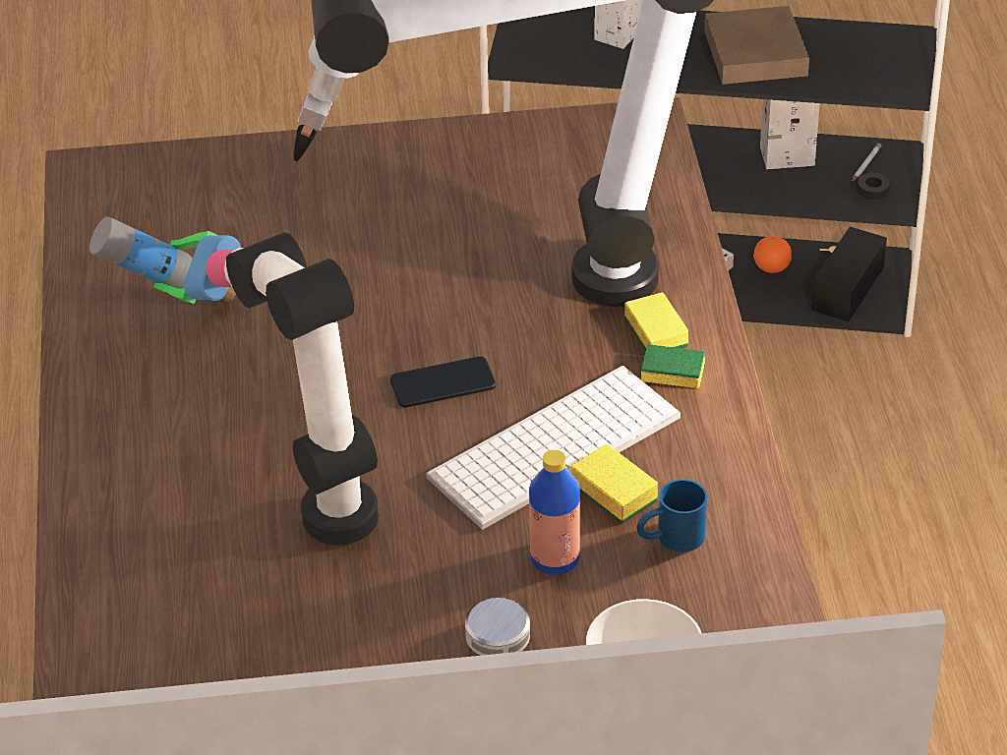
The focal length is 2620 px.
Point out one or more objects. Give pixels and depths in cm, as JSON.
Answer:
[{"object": "sponge", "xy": [615, 484], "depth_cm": 361.0}, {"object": "can", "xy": [497, 627], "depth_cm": 342.1}]

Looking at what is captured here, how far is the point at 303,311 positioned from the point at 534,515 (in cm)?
42.3

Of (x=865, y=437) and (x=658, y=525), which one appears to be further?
(x=865, y=437)

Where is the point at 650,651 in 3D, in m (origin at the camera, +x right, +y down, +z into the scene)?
(0.157, 0.293, 2.802)

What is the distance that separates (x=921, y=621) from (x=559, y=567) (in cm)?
79.7

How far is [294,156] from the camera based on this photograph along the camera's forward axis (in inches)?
145.96

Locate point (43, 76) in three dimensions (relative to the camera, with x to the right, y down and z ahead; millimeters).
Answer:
(-1044, -684, 5938)

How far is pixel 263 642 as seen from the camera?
3457 mm

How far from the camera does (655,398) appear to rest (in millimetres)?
3765

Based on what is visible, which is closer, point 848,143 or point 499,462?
point 499,462

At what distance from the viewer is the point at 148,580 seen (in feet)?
11.625

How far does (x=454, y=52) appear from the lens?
597.5 cm

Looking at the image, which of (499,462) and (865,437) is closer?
(499,462)

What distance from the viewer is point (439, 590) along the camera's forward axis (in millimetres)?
3520

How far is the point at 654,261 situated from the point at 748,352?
0.218 meters

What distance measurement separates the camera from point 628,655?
279.9cm

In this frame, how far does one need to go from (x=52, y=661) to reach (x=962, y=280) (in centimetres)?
251.6

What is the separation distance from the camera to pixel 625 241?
152.25 inches
